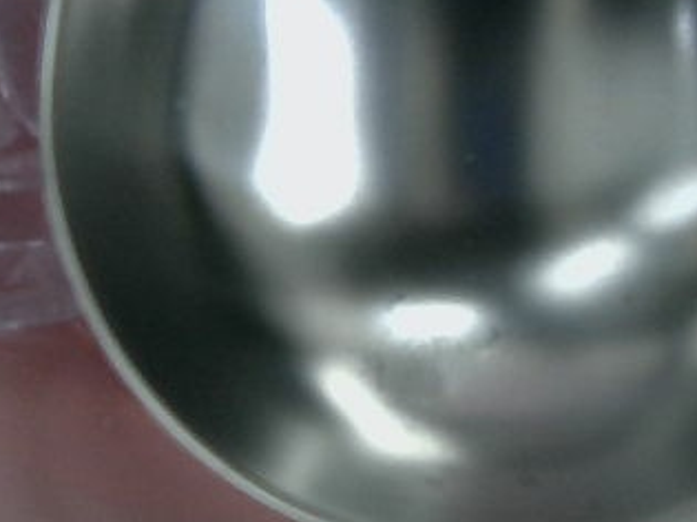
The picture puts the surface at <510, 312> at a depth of 12.6 centimetres.
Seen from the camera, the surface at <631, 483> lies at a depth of 11.3 centimetres.
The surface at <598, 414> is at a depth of 11.8 centimetres.
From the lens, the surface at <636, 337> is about 12.2 centimetres away.
